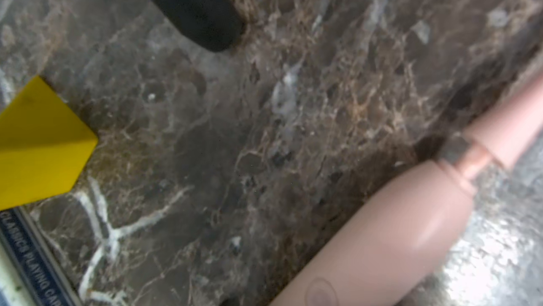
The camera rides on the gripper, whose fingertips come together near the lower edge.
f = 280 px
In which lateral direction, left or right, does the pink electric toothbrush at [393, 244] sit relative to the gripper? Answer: right
